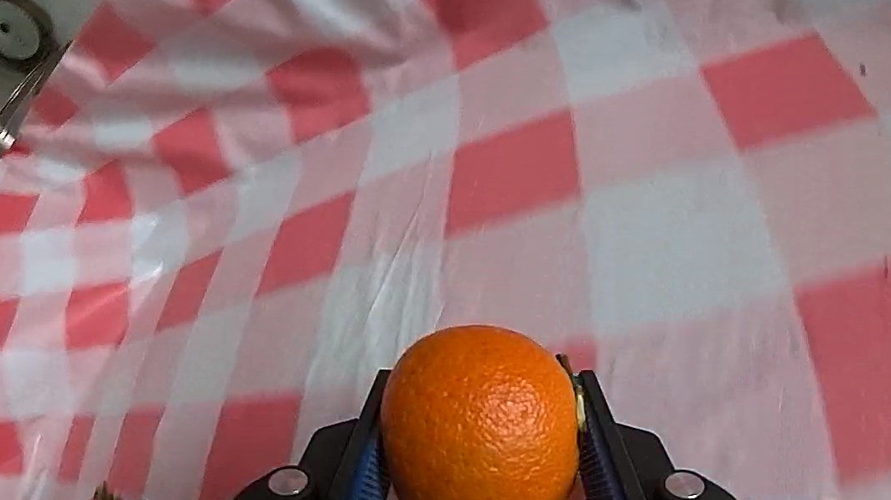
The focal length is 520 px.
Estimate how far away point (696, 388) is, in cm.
12.1
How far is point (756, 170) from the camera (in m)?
0.15
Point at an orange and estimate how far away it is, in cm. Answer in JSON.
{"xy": [479, 423], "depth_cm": 8.6}
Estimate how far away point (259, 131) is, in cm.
30.3
